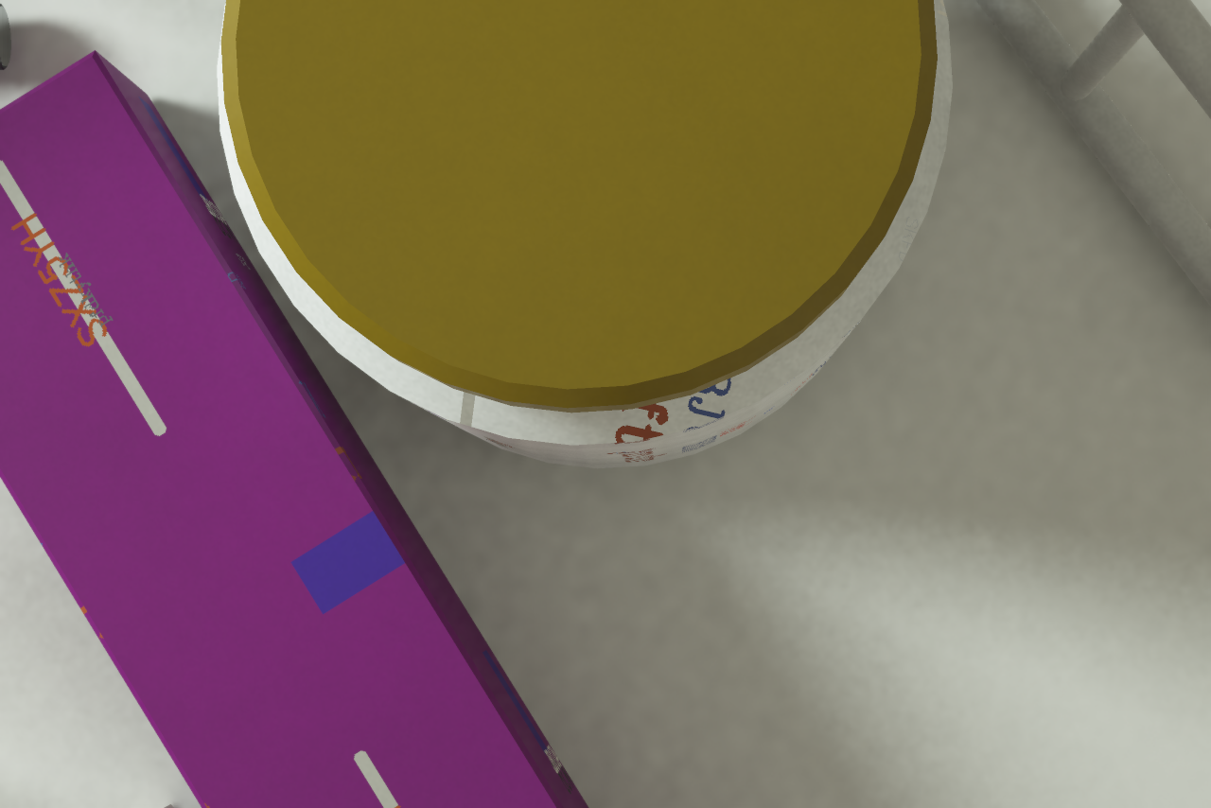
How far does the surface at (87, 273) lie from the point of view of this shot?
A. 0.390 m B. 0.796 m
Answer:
A
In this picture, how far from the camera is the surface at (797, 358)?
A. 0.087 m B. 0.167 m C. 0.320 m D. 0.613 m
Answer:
C
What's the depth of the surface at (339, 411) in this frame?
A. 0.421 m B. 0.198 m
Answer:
A
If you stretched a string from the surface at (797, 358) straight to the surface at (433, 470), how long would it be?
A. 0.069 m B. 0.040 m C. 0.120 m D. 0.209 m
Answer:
C
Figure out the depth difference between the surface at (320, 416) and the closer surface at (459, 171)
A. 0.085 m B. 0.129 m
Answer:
A
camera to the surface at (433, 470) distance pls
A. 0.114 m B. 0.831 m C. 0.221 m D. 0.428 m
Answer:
D
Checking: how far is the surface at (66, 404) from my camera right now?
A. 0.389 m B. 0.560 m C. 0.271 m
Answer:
A
